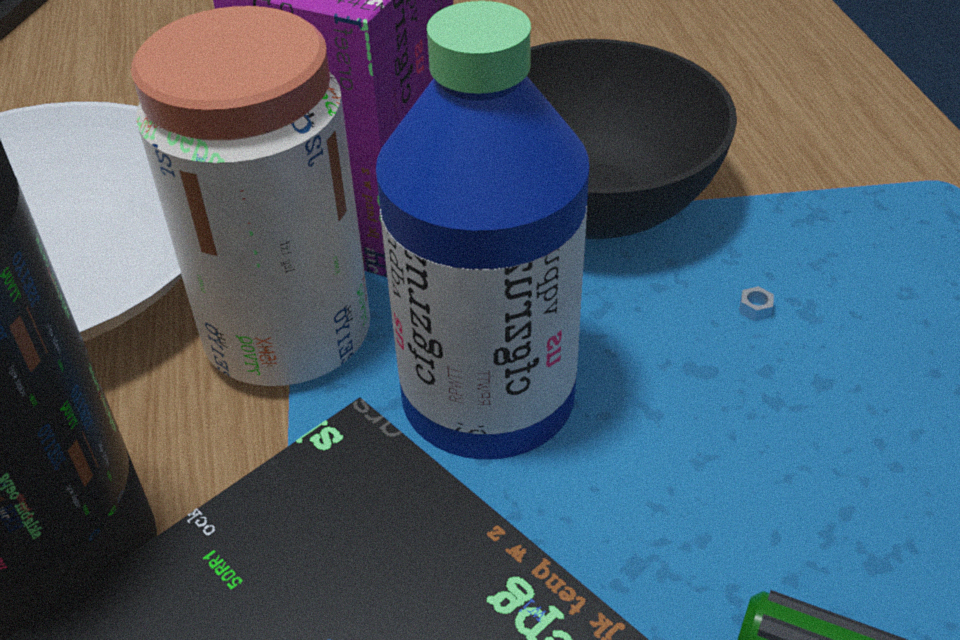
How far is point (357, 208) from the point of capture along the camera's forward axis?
44.2 centimetres

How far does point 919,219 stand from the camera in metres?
0.485

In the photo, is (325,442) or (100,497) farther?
(325,442)

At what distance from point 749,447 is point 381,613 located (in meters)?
0.154

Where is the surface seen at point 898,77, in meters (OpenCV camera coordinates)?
(0.229, -0.133, 0.576)

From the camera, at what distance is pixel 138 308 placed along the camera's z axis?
0.413 m

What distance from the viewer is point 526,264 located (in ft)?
1.073

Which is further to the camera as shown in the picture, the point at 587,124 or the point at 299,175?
the point at 587,124

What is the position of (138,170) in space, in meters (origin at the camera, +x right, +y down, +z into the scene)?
(-0.163, -0.072, 0.505)

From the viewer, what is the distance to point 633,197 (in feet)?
1.396

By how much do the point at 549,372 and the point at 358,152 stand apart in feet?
0.403

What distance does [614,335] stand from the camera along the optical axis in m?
0.436

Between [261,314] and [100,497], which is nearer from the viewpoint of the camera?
[100,497]

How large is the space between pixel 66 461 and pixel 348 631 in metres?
0.096

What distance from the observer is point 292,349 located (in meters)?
0.399

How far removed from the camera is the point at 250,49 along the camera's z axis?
1.142 ft

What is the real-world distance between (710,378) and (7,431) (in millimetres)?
257
